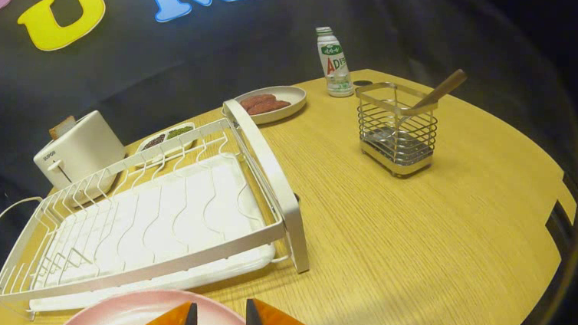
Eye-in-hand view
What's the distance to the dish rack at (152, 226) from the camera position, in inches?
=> 11.3 in.
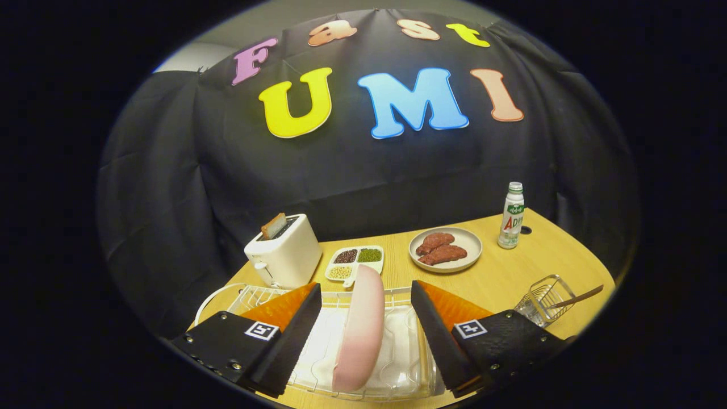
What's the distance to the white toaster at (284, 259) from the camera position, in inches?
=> 14.8 in.
